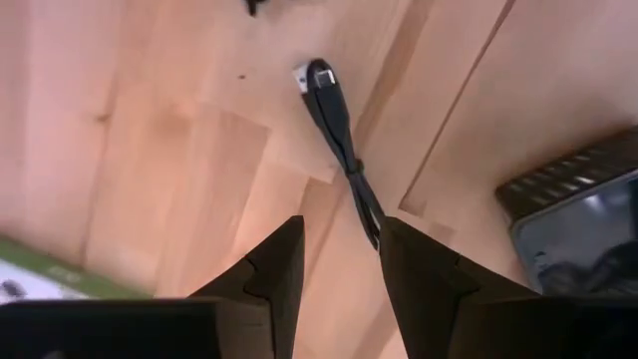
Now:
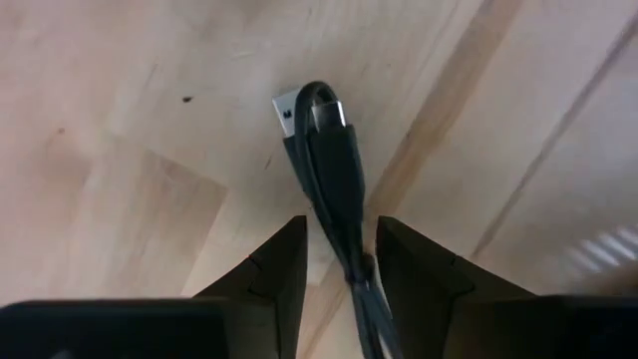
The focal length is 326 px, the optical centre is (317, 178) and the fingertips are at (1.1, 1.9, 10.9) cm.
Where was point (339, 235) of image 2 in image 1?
[338, 148]
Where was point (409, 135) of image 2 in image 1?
[377, 83]
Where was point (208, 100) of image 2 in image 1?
[255, 76]
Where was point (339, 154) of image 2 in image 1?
[333, 100]
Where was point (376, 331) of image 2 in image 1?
[367, 207]
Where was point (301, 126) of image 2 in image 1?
[310, 87]
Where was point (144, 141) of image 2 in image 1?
[219, 104]
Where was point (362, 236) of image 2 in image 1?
[355, 148]
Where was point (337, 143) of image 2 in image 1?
[331, 94]
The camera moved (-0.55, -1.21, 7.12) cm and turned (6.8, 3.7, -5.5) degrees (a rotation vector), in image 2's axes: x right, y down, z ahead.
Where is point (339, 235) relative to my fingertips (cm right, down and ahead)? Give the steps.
Same point in image 1: (338, 148)
Lens distortion: small
Corrected for the turn = (338, 148) rotated by (-6.8, -3.7, 5.5) degrees = (318, 188)
Shift in y = 188 − 235 = -47 px
Pixels from centre = 188 − 178 = 10 px
Depth = (focal length × move down − pixels from centre × move ahead) / shift = (326 × (-1.21) − 10 × 7.12) / (-47) = (-394.46 − 71.2) / (-47) = -465.66 / (-47) = 9.9 cm
Right of the camera = (x − centre x) × depth / focal length = (339 − 317) × 9.9 / 326 = 0.7 cm
Down from the camera = (y − centre y) × depth / focal length = (235 − 178) × 9.9 / 326 = 1.7 cm
From the fingertips = (right, down, depth) − fingertips = (0.7, 1.7, 9.9) − (1.1, 1.9, 10.9) = (-0.4, -0.2, -1.0) cm
Between the fingers? yes
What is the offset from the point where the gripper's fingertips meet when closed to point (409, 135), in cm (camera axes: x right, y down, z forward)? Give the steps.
Same point in image 1: (377, 83)
Lens distortion: small
Corrected for the turn = (377, 83) rotated by (-6.8, -3.7, 5.5) degrees = (361, 129)
Shift in x = 361 − 409 = -48 px
Pixels from centre = 361 − 317 = 44 px
Depth = (focal length × move right − pixels from centre × move ahead) / shift = (326 × (-0.55) − 44 × 7.12) / (-48) = (-179.3 − 313.28) / (-48) = -492.58 / (-48) = 10.3 cm
Right of the camera = (x − centre x) × depth / focal length = (409 − 317) × 10.3 / 326 = 2.9 cm
Down from the camera = (y − centre y) × depth / focal length = (135 − 178) × 10.3 / 326 = -1.4 cm
From the fingertips = (right, down, depth) − fingertips = (2.9, -1.4, 10.3) − (1.1, 1.9, 10.9) = (1.8, -3.3, -0.6) cm
Between the fingers? no
